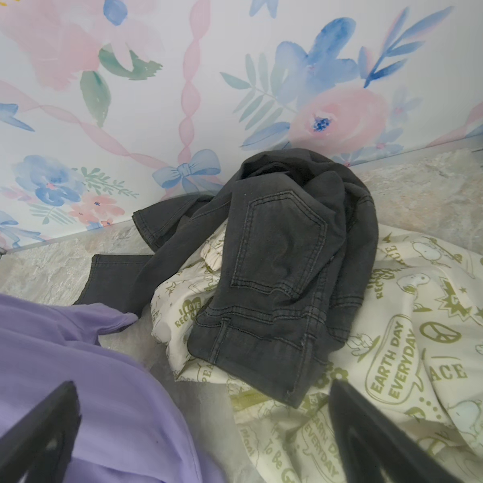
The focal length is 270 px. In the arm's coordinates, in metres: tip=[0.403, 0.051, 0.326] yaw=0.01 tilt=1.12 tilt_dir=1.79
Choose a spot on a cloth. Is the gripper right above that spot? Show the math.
Cloth: at (475, 353)
Spot straight below the gripper: (299, 426)
Gap right in the image ≈ 0.169 m
Gap up in the image ≈ 0.047 m
Image right, in the arm's axes = (cos(yaw), sin(yaw)) = (cos(0.01), sin(0.01)) = (1.000, 0.010)
Image up, in the arm's axes = (-sin(yaw), cos(yaw)) = (-0.010, 1.000)
Move = gap right · image right + gap up · image up = 0.169 · (1.000, 0.010) + 0.047 · (-0.010, 1.000) = (0.169, 0.049) m
Target = tip + move = (0.403, 0.051) + (0.169, 0.049) = (0.572, 0.100) m
Distance to move = √(0.169² + 0.049²) = 0.176 m
Lined up (within 0.02 m)? 0.176 ≥ 0.02, so no
